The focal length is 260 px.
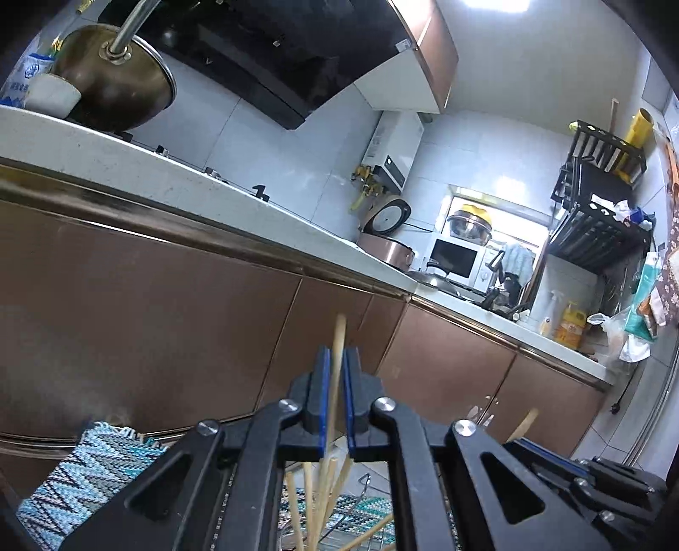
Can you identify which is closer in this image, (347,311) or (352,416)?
(352,416)

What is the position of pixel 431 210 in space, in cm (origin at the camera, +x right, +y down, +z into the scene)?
(59.7, -46.9, 149.7)

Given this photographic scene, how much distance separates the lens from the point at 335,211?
1.313 m

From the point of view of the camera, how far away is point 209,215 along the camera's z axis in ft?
0.854

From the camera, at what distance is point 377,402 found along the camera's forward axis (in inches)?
3.13

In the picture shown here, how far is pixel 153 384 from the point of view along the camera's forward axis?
27.1cm

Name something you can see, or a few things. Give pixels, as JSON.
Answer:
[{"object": "wire basket", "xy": [366, 483]}, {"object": "teal woven mat", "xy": [85, 475]}, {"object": "wooden chopstick", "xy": [340, 333]}]

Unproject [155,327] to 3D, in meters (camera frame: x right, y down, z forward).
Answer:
(-0.216, 0.050, 0.256)

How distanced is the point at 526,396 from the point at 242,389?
0.871 metres

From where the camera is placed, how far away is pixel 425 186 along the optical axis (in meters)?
1.526

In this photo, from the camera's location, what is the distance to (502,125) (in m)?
1.271

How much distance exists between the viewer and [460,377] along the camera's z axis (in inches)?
31.35

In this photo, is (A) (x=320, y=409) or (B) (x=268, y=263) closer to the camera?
(A) (x=320, y=409)

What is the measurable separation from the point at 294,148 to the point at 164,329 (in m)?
0.938

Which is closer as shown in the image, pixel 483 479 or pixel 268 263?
pixel 483 479

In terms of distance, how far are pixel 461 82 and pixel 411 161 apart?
72.2 centimetres

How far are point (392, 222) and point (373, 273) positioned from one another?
0.981m

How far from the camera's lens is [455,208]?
1430 millimetres
